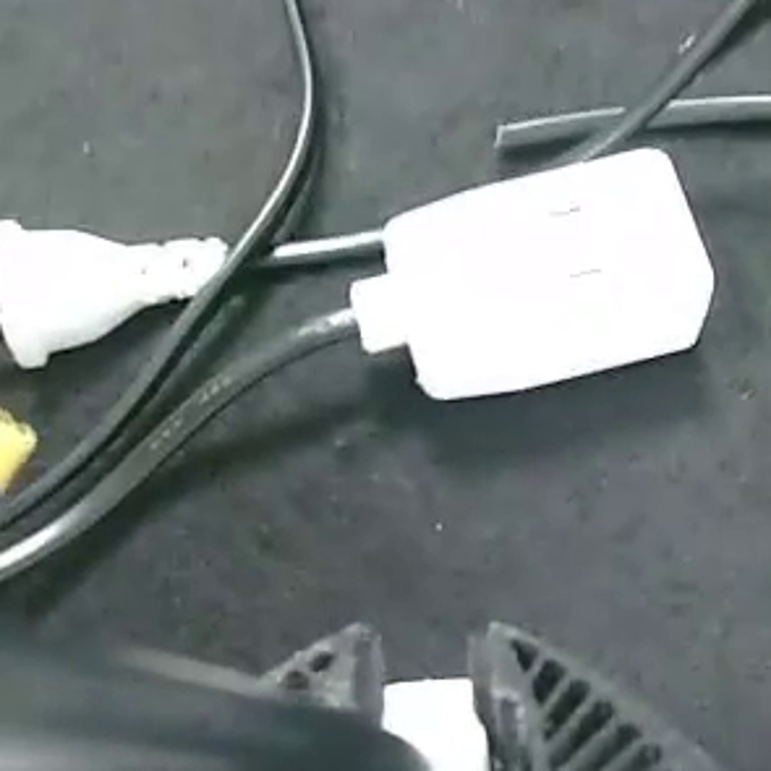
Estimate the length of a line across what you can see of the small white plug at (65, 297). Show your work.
Actual size: about 2.0 cm
Edges: (61, 349), (71, 232)
Size in the image = sqrt((71 - 61)^2 + (349 - 232)^2) = 117 px
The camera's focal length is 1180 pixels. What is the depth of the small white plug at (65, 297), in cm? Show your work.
Distance = focal length * actual size / size in the image = 1180 * 2.0 / 117 = 20.2 cm
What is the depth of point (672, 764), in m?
0.11
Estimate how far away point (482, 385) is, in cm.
19.5
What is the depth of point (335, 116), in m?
0.22
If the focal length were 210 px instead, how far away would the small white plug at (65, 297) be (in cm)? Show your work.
Distance = focal length * actual size / size in the image = 210 * 2.0 / 117 = 3.6 cm
